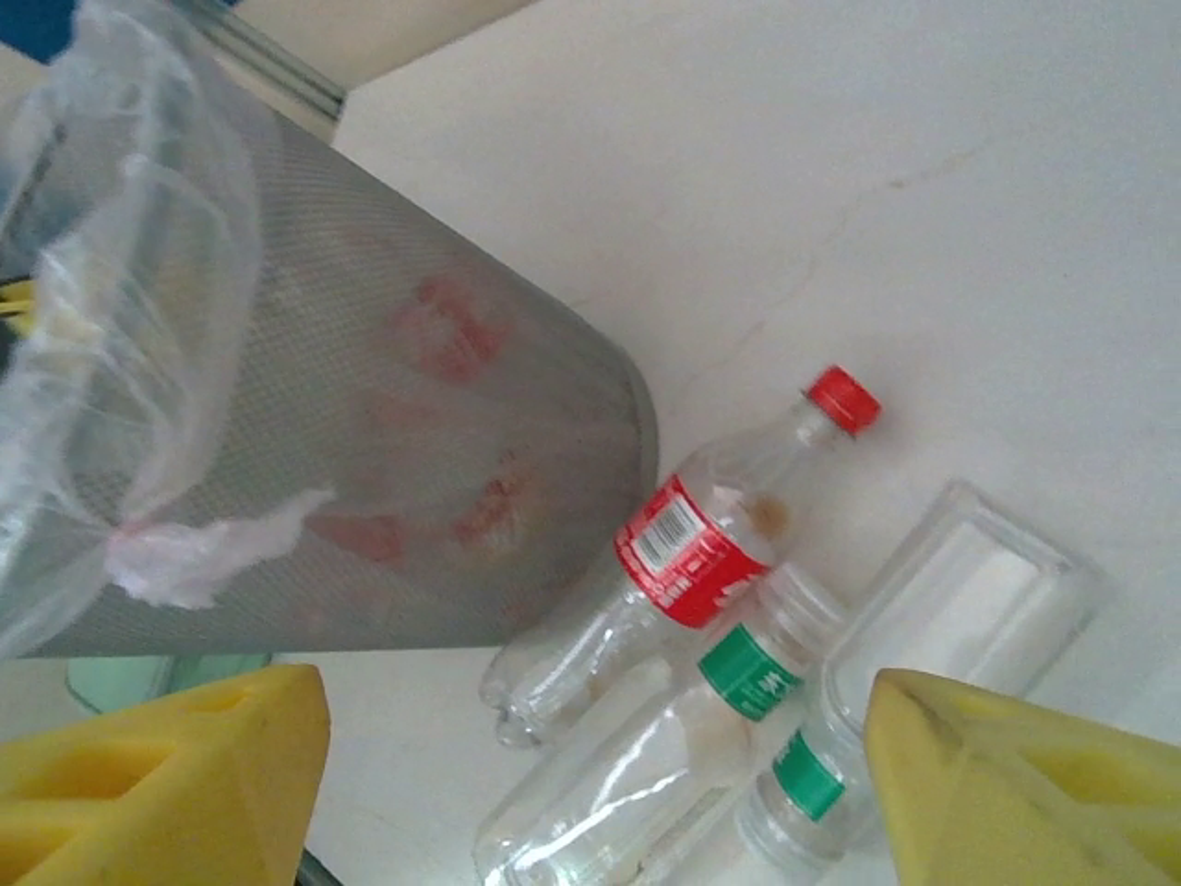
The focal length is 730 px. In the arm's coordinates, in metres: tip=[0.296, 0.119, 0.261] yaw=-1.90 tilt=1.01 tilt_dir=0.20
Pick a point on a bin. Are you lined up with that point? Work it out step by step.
Bin: at (423, 464)
Going straight down, the gripper lands at: (999, 709)
Gap right in the image ≈ -0.154 m
Gap up in the image ≈ 0.087 m
Image right, in the arm's axes = (cos(yaw), sin(yaw)) = (cos(-1.90), sin(-1.90)) = (-0.323, -0.946)
Image up, in the arm's axes = (-sin(yaw), cos(yaw)) = (0.946, -0.323)
Move = gap right × image right + gap up × image up = -0.154 × (-0.323, -0.946) + 0.087 × (0.946, -0.323) = (0.132, 0.118) m
Goal = tip + move = (0.296, 0.119) + (0.132, 0.118) = (0.428, 0.237) m
Distance to move = √(0.132² + 0.118²) = 0.177 m
Lined up (within 0.02 m)? 0.177 ≥ 0.02, so no
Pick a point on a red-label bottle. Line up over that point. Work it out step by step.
Red-label bottle: at (711, 538)
Going straight down, the gripper lands at: (999, 709)
Gap right in the image ≈ -0.089 m
Gap up in the image ≈ 0.069 m
Image right, in the arm's axes = (cos(yaw), sin(yaw)) = (cos(-1.90), sin(-1.90)) = (-0.323, -0.946)
Image up, in the arm's axes = (-sin(yaw), cos(yaw)) = (0.946, -0.323)
Move = gap right × image right + gap up × image up = -0.089 × (-0.323, -0.946) + 0.069 × (0.946, -0.323) = (0.094, 0.062) m
Goal = tip + move = (0.296, 0.119) + (0.094, 0.062) = (0.390, 0.181) m
Distance to move = √(0.094² + 0.062²) = 0.113 m
Lined up before moving (within 0.02 m)? 0.113 ≥ 0.02, so no
